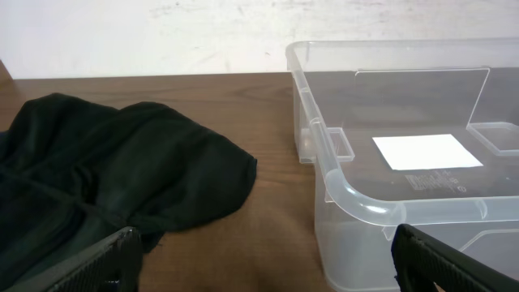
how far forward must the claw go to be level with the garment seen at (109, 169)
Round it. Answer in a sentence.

The approach depth from the fingertips to the garment seen at (109, 169) is about 0.16 m.

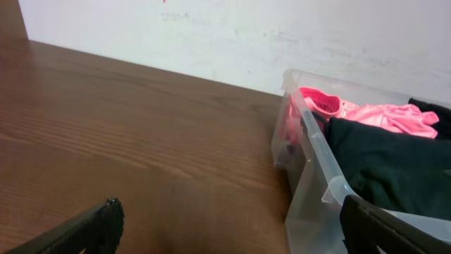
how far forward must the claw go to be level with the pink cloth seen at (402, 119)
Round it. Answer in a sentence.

The approach depth from the fingertips to the pink cloth seen at (402, 119) is about 0.22 m.

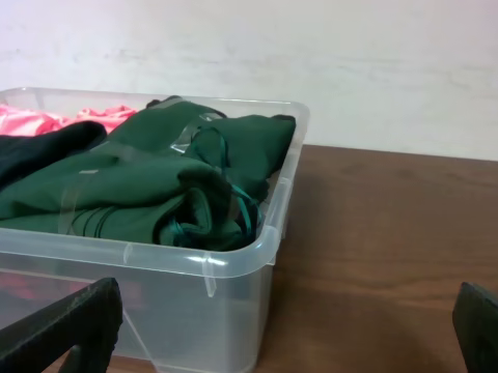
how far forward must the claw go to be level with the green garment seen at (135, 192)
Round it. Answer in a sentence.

The approach depth from the fingertips to the green garment seen at (135, 192) is about 0.08 m.

